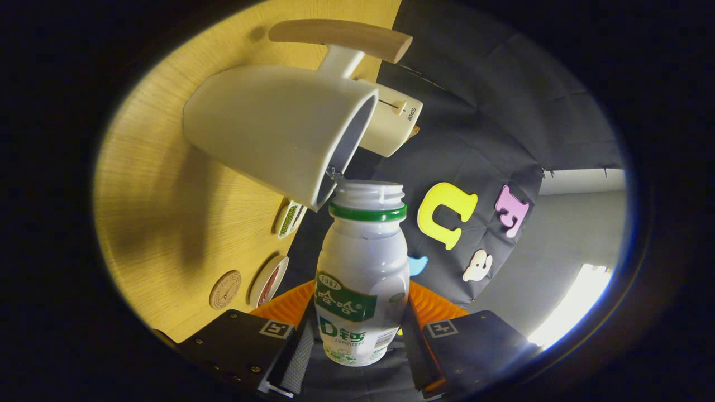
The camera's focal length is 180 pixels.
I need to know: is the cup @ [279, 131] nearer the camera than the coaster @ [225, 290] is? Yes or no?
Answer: yes
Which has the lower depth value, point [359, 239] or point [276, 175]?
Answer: point [276, 175]
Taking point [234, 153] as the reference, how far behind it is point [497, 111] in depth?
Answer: approximately 75.4 centimeters
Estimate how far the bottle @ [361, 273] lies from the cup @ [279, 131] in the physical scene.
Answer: approximately 7.9 centimeters
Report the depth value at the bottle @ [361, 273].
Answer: approximately 8.4 centimeters
